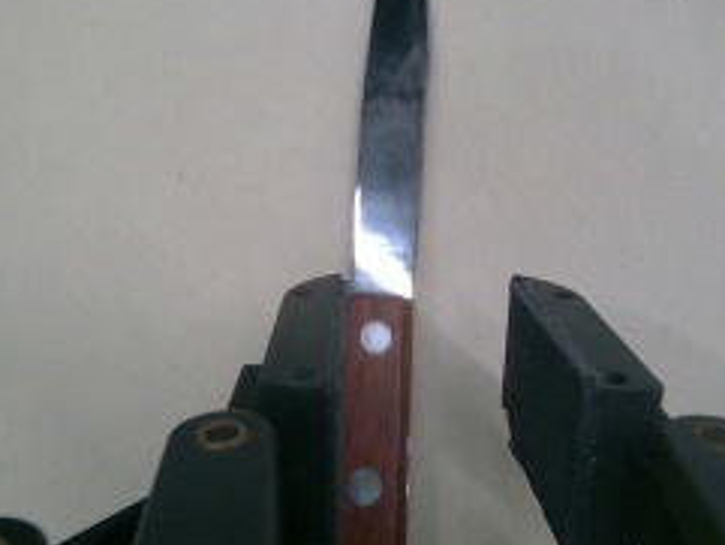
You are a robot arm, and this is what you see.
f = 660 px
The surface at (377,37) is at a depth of 6 in.
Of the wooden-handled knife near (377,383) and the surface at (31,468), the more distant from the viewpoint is the surface at (31,468).
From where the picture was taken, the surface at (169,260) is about 6 in away.
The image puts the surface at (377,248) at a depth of 6 in.
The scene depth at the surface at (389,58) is 6 in.
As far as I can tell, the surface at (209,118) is 6 in from the camera.
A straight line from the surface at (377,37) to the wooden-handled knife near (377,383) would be 4 in long.
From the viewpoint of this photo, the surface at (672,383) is 5 in away.
